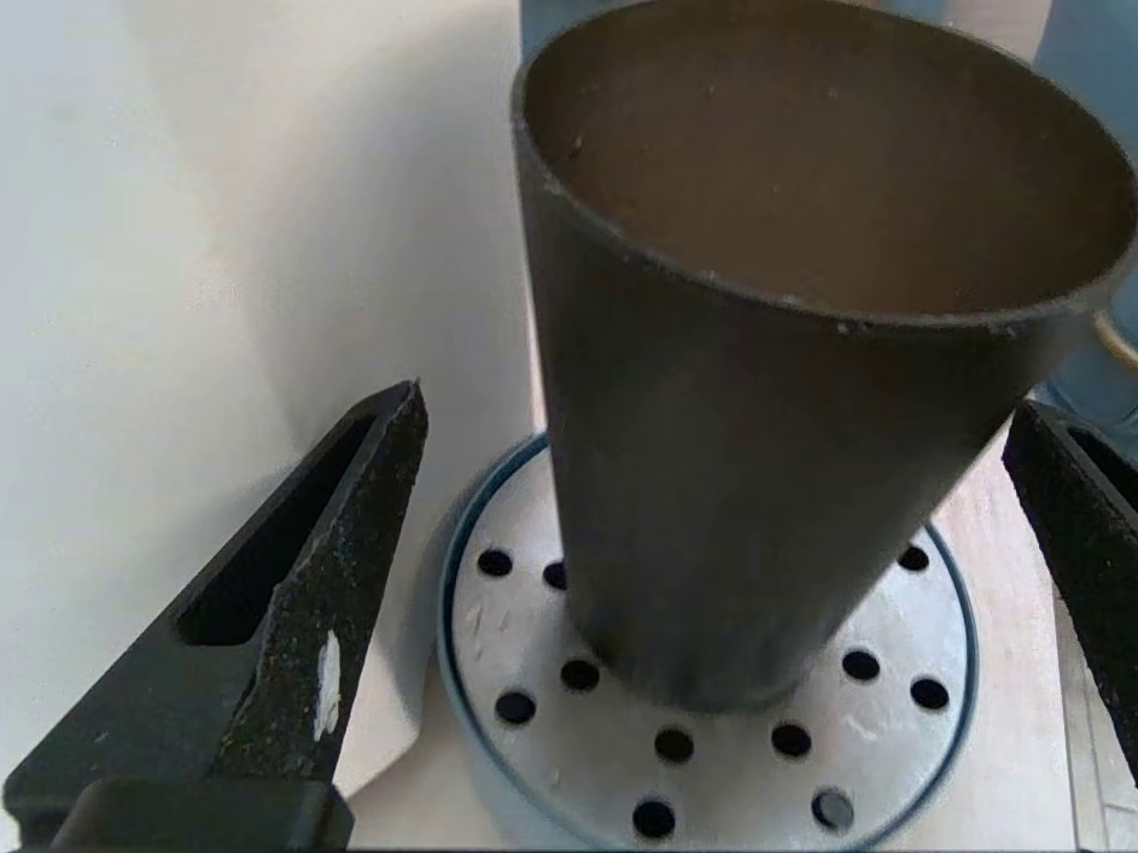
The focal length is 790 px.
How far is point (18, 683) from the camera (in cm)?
10.7
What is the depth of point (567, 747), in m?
0.159
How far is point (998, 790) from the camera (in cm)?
20.7
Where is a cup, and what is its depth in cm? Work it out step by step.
Pixel: (764, 481)
Endpoints: (543, 373), (1094, 308)
Size in pixels = sqrt((1094 - 543)^2 + (373 - 308)^2) = 555 px
Physical size ≈ 6.7 cm
Distance = focal length * physical size / size in pixels = 790 * 6.7 / 555 = 9.5 cm
